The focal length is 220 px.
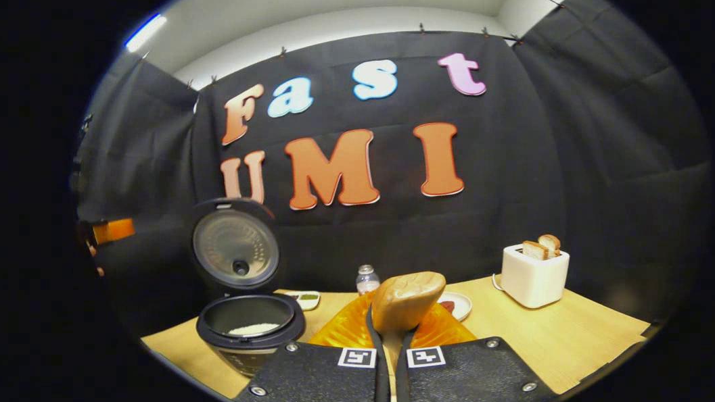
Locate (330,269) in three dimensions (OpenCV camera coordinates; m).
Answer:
(-0.111, 0.303, 0.801)

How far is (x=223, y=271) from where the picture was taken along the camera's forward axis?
1.272ft

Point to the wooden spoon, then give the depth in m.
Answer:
[406, 300], 0.086 m

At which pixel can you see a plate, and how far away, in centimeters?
(460, 303), 50.0 centimeters

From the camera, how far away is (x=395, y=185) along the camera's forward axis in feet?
2.448

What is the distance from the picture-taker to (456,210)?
711 mm

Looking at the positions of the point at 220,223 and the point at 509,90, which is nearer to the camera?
the point at 220,223

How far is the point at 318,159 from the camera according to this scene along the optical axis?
0.785 meters

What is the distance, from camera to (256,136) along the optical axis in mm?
850

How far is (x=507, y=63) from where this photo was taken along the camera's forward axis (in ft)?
2.090

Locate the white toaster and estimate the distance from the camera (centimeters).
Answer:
[534,275], 35.3 centimeters

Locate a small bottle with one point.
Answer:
(366, 278)

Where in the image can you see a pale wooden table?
[583, 342]

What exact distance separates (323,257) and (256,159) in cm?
53.9

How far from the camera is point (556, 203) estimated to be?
615mm

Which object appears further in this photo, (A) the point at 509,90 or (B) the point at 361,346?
(A) the point at 509,90

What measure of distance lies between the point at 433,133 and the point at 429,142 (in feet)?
0.137

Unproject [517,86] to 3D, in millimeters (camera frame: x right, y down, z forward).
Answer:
(692, -586, 635)

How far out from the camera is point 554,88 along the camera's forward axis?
1.659 feet

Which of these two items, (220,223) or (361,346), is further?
(220,223)

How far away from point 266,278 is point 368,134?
61.6cm

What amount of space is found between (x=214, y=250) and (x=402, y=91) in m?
0.844
